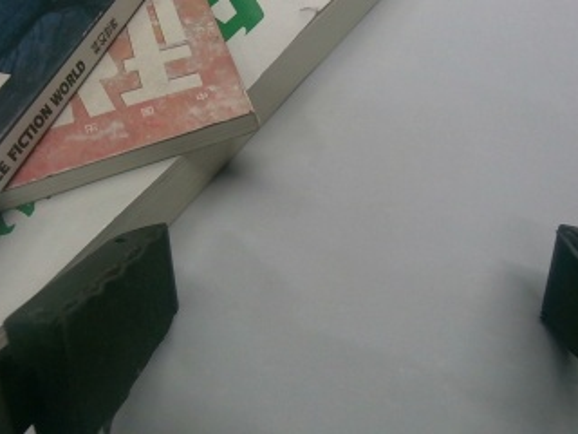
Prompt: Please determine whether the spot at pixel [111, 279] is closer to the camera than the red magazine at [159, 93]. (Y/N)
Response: Y

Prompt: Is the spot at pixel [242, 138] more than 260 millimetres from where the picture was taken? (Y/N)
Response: N

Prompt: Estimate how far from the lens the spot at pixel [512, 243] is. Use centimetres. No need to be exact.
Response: about 10 centimetres

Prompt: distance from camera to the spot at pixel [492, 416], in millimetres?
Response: about 83 millimetres

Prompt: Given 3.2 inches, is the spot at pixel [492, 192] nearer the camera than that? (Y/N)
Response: N

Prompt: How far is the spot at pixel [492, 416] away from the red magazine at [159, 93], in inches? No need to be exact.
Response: about 4 inches

